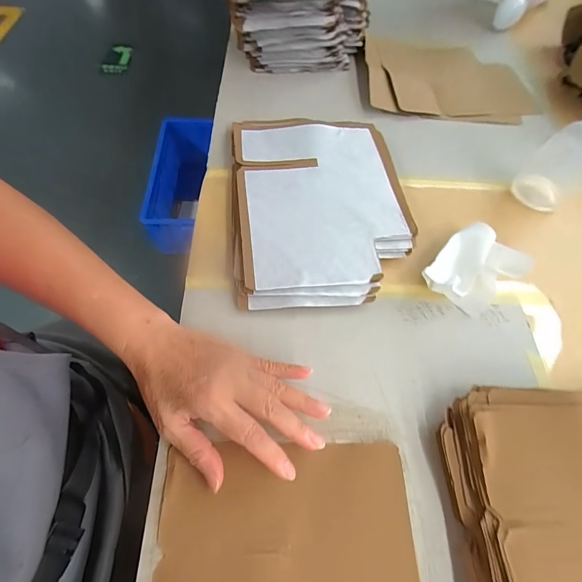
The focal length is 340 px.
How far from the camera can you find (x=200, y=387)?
0.26 meters

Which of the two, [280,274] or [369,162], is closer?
[280,274]

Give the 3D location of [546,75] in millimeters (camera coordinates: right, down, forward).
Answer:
(461, -389, 610)

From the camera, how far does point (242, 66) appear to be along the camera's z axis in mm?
552

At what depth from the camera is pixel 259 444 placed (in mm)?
258

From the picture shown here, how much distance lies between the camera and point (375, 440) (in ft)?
0.98

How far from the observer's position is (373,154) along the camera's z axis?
0.44 m

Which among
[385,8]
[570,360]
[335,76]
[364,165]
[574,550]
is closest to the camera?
[574,550]

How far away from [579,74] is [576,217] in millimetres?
284

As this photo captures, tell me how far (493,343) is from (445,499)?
6.28 inches

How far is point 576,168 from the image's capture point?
39.7 centimetres

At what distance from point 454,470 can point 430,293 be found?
0.17 metres

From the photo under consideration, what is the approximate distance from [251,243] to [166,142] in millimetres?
1181

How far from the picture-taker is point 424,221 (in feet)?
1.40

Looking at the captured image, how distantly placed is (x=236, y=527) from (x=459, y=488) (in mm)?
179

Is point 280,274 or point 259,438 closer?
point 259,438

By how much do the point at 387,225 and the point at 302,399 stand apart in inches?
8.59

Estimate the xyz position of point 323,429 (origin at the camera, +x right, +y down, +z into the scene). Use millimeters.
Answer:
(29, 123, 300)

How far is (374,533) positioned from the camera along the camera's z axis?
26.7 cm

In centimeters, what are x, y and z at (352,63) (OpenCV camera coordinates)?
(10.2, -38.0, 56.3)

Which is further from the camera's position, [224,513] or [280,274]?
[280,274]

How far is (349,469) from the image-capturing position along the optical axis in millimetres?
288

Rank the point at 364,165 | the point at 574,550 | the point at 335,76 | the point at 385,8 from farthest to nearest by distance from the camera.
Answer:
the point at 385,8 → the point at 335,76 → the point at 364,165 → the point at 574,550
